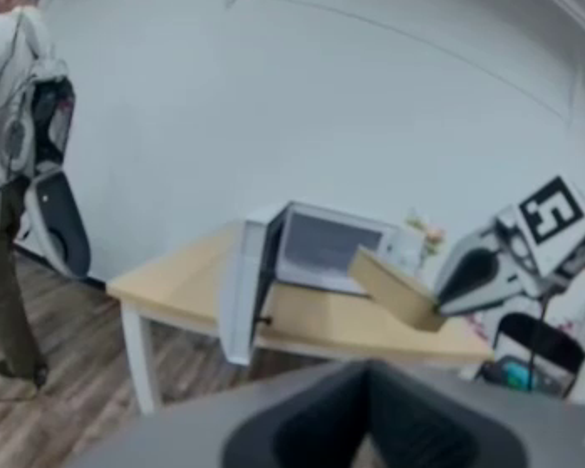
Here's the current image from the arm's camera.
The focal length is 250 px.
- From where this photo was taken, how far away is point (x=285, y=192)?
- 142.5 centimetres
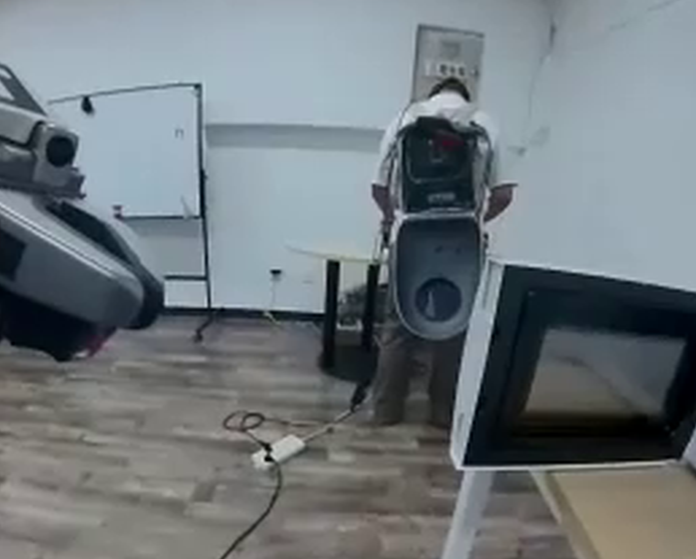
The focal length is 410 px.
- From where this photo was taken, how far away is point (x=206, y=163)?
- 271.7 centimetres
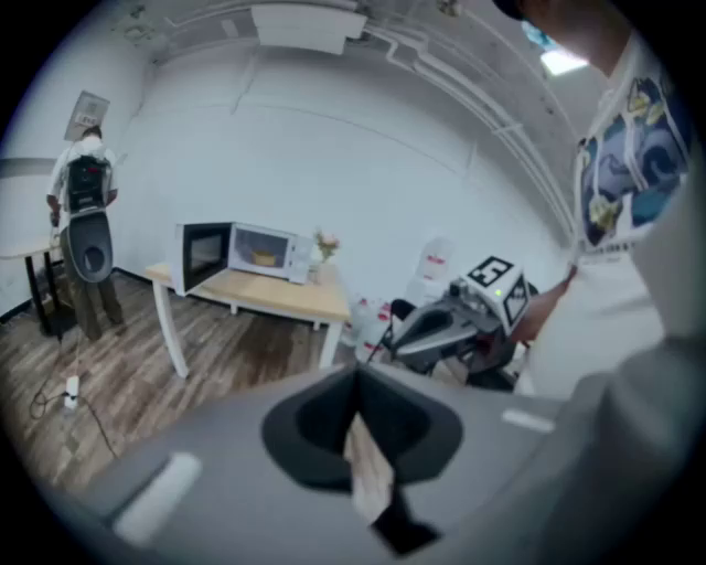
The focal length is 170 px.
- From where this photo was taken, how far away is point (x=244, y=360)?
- 109.2 centimetres
